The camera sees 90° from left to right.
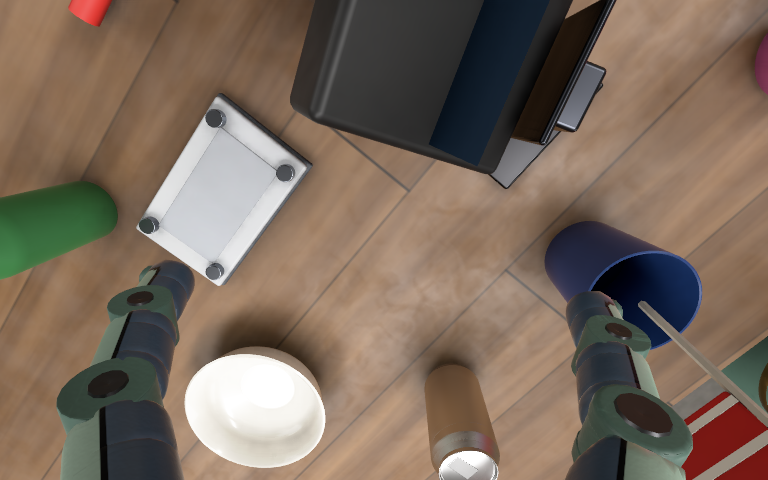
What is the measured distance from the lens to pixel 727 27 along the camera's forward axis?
1.055ft

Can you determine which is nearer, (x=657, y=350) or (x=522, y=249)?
(x=522, y=249)

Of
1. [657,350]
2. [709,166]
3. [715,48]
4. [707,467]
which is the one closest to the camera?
[707,467]

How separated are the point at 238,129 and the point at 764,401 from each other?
73.4 cm

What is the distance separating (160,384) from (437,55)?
149 mm

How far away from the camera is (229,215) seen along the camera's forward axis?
37.0 cm

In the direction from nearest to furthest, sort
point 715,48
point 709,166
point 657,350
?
point 715,48 → point 709,166 → point 657,350

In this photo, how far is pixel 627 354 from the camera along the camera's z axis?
0.226 ft

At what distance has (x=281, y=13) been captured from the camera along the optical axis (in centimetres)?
33.0

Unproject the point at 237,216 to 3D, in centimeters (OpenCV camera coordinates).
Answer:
(-14.1, -2.3, 37.0)

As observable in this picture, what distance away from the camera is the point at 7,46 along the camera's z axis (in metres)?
0.35

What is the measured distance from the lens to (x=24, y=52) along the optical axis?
1.138 feet

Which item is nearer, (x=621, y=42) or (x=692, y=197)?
(x=621, y=42)

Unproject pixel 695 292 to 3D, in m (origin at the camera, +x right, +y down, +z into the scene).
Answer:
(0.240, 0.040, 0.296)

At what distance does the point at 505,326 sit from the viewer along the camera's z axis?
1.377 ft

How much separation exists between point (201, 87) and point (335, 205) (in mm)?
162

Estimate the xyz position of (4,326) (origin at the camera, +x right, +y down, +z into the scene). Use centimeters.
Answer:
(-43.7, 10.0, 44.2)

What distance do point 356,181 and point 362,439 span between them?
12.69 inches

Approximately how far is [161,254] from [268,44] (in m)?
0.24

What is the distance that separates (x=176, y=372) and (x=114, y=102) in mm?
301

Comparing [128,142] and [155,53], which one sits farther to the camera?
[128,142]

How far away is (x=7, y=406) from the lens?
480 mm

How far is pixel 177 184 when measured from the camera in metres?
0.37
